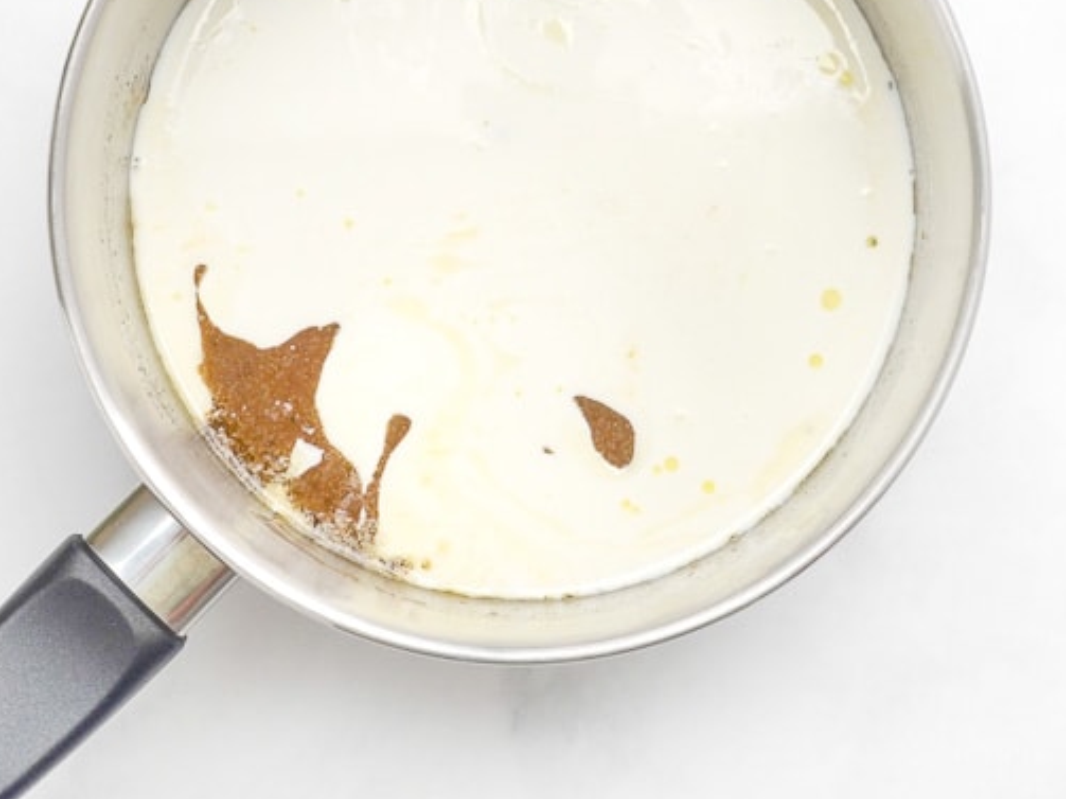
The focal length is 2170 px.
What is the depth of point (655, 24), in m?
0.401
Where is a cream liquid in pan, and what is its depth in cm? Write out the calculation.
Pixel: (520, 210)
Endpoints: (168, 43), (872, 369)
Span in the image = sqrt((872 - 168)^2 + (369 - 43)^2) = 776 px
True span: about 14.2 cm
Distance = focal length * true span / span in the image = 2170 * 14.2 / 776 = 39.7 cm
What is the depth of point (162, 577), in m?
0.354
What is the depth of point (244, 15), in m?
0.405
